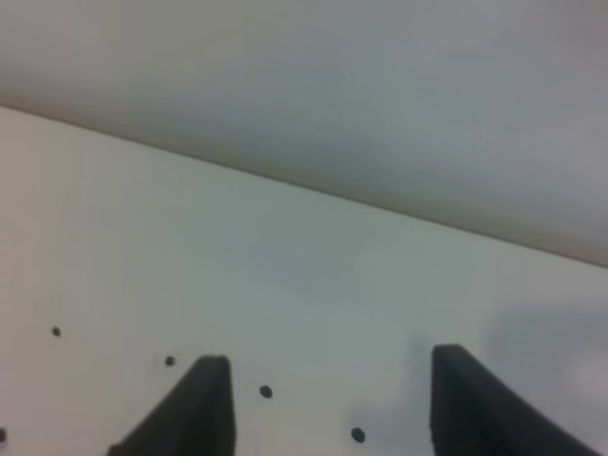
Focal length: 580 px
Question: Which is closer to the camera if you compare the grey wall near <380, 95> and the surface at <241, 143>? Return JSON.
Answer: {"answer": "grey wall near <380, 95>"}

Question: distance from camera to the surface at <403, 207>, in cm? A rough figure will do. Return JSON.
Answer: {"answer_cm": 64}

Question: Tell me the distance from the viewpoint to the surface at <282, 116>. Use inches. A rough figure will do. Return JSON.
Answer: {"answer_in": 23}

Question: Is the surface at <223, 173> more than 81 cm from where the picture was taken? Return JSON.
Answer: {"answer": false}

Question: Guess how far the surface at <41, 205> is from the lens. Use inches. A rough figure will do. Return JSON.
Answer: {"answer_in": 20}

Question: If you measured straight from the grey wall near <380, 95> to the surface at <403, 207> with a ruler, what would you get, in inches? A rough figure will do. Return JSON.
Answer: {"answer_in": 6}

